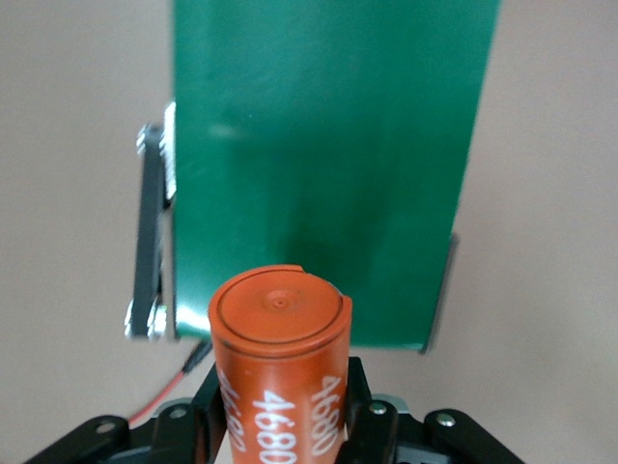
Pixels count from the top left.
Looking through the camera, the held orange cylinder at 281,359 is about 100mm away.
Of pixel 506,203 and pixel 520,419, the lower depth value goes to pixel 506,203.
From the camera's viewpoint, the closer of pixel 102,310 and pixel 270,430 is pixel 270,430.
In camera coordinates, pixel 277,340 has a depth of 102mm.
